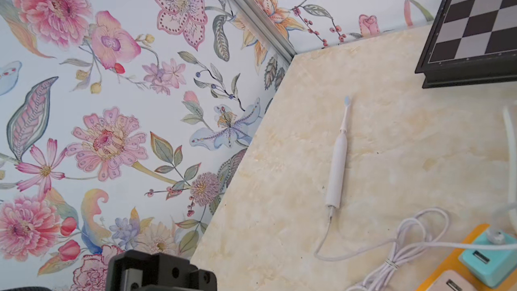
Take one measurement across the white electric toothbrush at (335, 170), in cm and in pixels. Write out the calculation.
Actual size ≈ 23.4 cm
Edge pixels: (330, 215), (346, 96)
Size in pixels = sqrt((346 - 330)^2 + (215 - 96)^2) = 120 px
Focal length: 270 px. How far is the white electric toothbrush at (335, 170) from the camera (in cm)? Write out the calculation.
Distance = focal length * actual size / size in pixels = 270 * 23.4 / 120 = 52.6 cm
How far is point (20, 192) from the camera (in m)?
0.533
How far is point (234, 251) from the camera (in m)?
0.602
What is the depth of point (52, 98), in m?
0.537
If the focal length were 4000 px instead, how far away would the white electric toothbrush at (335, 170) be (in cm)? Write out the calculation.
Distance = focal length * actual size / size in pixels = 4000 * 23.4 / 120 = 780.0 cm
